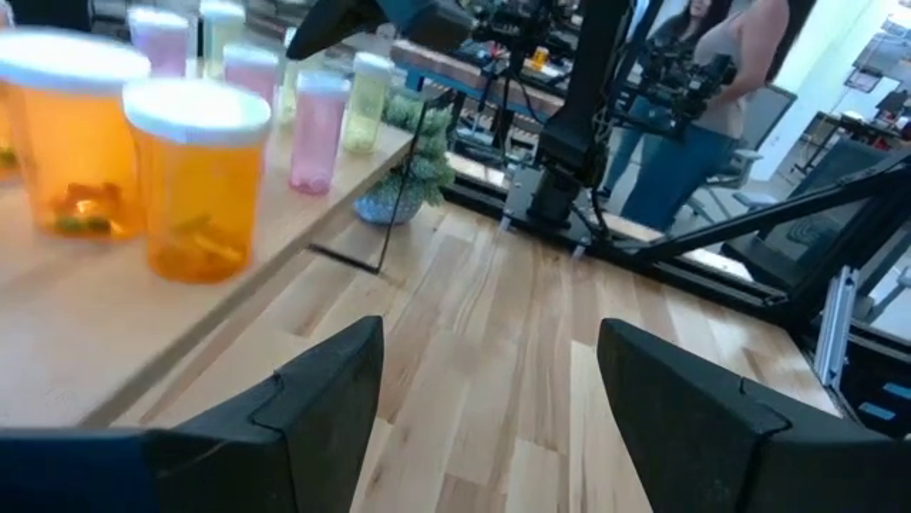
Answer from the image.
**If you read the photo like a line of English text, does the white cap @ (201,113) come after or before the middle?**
before

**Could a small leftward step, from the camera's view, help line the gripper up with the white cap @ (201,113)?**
yes

